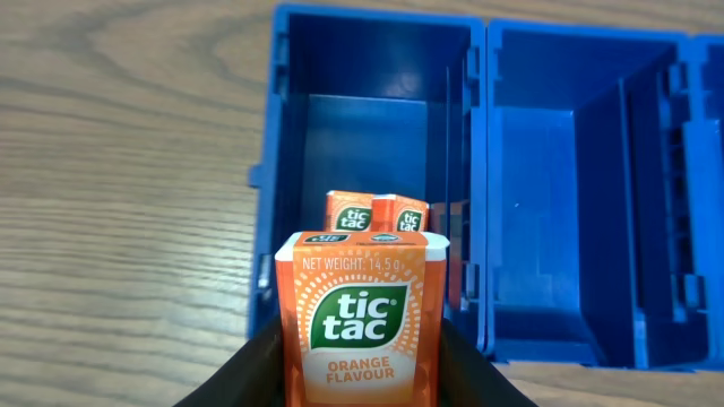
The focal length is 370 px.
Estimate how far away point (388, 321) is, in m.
0.078
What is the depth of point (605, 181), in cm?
21.6
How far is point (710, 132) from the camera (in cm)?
16.5
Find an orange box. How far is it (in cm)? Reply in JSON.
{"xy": [360, 280], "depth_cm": 7.7}
